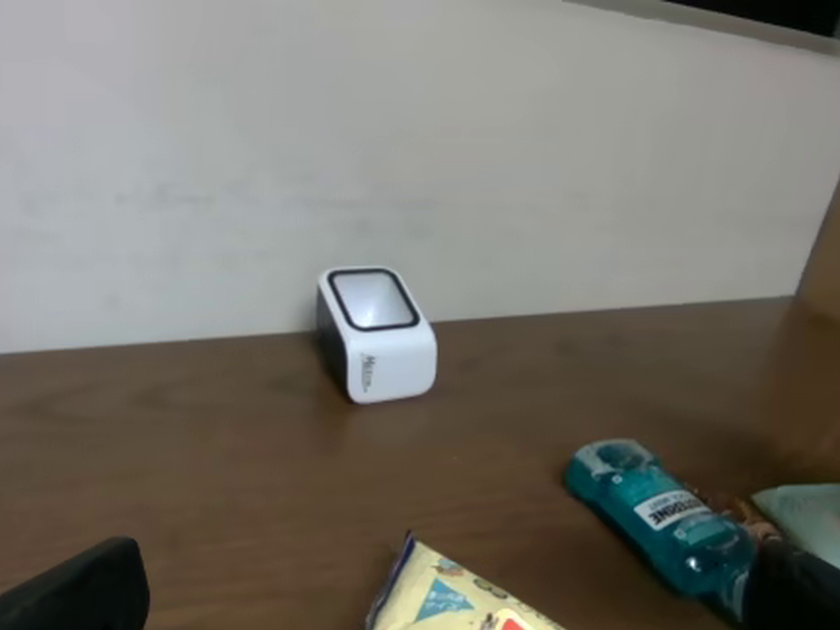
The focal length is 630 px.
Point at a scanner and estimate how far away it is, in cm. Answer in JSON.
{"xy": [376, 337], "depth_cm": 55.7}
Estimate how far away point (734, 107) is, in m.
0.817
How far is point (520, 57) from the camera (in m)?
0.657
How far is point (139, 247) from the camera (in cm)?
57.5
